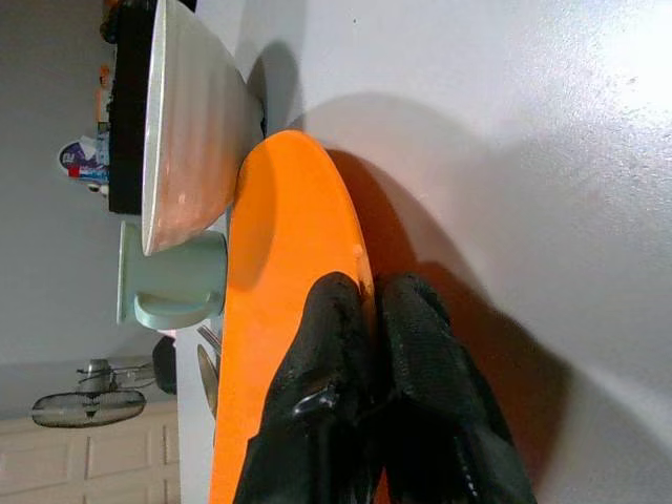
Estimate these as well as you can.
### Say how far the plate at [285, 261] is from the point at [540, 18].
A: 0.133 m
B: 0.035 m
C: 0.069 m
A

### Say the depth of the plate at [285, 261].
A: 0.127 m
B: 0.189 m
B

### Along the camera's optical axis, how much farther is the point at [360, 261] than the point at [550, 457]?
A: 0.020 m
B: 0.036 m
A

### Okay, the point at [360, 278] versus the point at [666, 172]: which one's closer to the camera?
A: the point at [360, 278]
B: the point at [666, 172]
B

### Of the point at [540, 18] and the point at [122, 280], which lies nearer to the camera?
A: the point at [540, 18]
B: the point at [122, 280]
A

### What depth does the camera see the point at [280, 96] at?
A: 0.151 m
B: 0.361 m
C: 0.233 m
C

